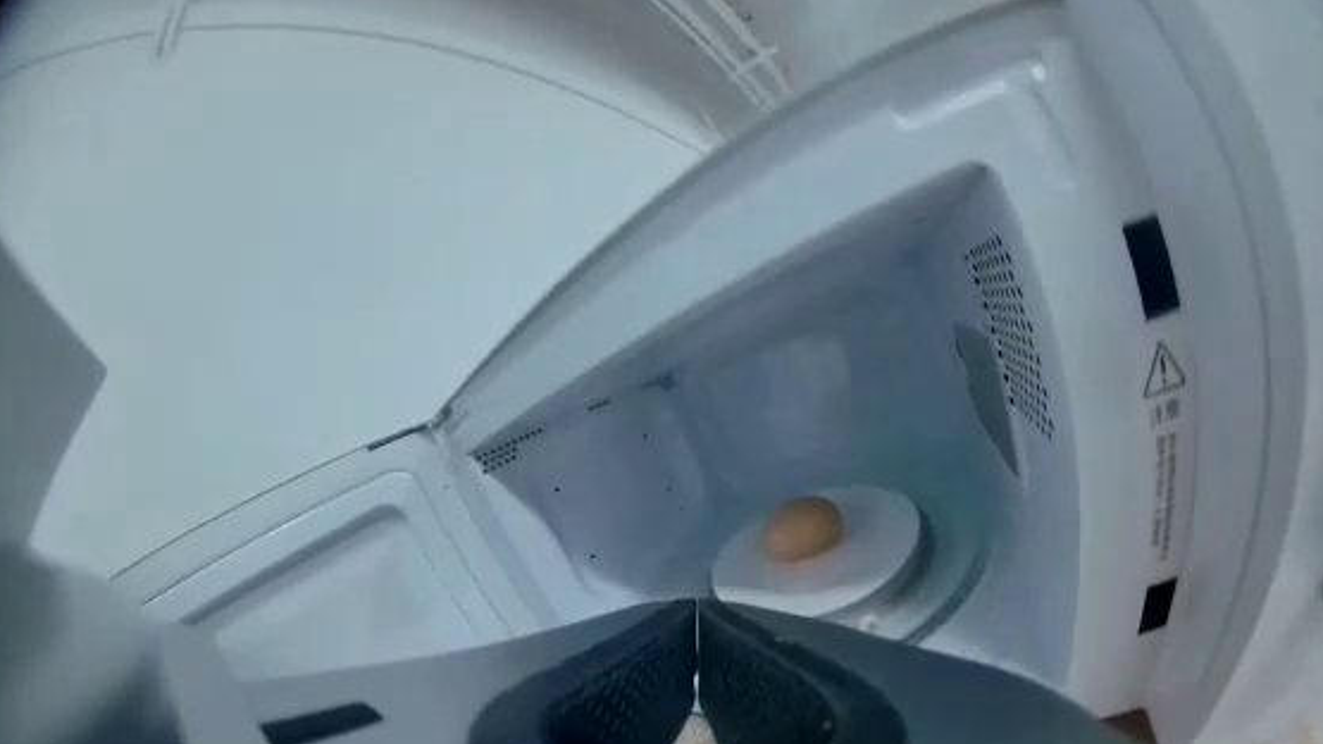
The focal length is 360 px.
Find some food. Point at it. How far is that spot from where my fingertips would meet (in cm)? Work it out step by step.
Where the fingertips would meet: pixel (675, 597), depth ≈ 10.7 cm
Food: pixel (802, 528), depth ≈ 22.5 cm
Forward = object depth - fingertip depth = 22.5 - 10.7 = 11.8 cm
Right of the fingertips ≈ 7.5 cm
Down from the fingertips ≈ 1.2 cm
Straight-line distance = √(forward² + right² + down²) = √(11.8² + 7.5² + 1.2²) = 14.0 cm
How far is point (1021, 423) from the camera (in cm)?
11.8
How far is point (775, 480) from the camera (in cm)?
38.7
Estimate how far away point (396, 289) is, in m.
0.476
